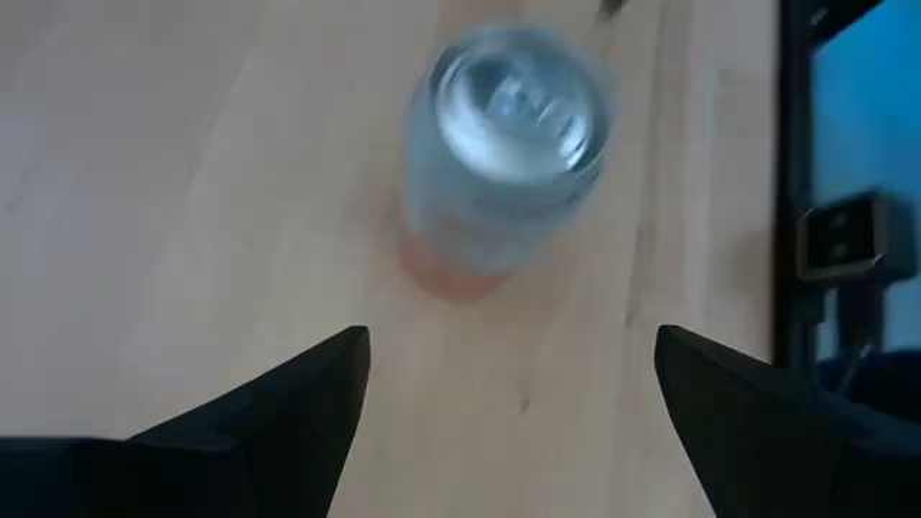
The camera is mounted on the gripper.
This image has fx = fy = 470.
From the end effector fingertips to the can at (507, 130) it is 0.062 m.
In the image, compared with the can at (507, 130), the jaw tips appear lower.
